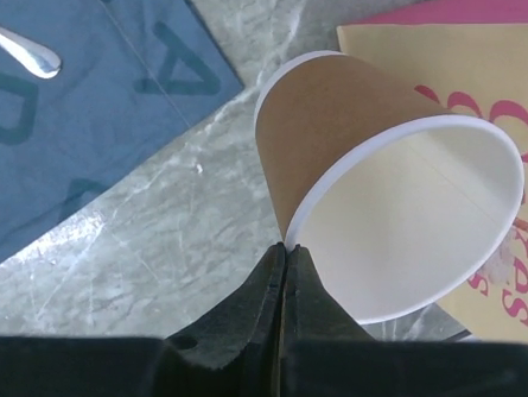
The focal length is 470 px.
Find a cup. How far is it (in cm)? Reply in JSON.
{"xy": [399, 190], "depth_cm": 20.0}
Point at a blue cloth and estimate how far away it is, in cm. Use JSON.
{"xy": [17, 149], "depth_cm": 31.2}
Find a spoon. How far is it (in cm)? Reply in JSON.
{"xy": [36, 57], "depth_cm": 29.7}
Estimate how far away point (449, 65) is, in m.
0.246
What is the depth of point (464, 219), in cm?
18.3
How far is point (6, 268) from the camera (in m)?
0.340
